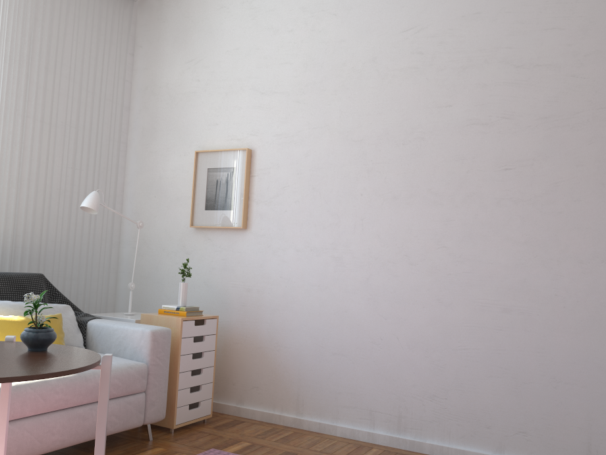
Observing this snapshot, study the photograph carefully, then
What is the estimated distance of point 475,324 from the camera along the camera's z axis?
10.1 feet

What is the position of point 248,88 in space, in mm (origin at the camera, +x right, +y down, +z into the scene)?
(-361, -926, 3915)

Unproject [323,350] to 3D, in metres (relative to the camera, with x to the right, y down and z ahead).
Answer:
(0.12, 0.74, 3.48)

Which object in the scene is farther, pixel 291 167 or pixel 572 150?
pixel 291 167

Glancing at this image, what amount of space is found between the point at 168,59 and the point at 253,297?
1.87 meters

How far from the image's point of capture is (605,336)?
2782mm

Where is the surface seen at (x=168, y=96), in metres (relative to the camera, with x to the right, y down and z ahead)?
(-0.97, -0.94, 4.24)

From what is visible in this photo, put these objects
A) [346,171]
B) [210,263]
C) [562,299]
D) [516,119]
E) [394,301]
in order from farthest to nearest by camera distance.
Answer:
[210,263] → [346,171] → [394,301] → [516,119] → [562,299]

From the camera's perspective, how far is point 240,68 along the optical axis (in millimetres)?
3963

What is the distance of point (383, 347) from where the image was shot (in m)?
3.30

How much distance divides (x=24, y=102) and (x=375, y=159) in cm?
212

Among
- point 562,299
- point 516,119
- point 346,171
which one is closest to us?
point 562,299

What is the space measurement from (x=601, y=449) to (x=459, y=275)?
106 cm

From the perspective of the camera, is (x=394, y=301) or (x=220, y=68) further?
(x=220, y=68)

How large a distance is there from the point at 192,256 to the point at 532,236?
7.22 ft

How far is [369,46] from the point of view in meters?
3.52

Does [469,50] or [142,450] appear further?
[469,50]

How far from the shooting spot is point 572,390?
282cm

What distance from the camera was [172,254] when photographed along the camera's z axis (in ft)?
13.4

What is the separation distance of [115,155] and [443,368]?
2.67 metres

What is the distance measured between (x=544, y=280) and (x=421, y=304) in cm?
65

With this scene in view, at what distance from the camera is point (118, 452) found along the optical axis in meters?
2.88

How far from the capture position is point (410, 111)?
336 centimetres
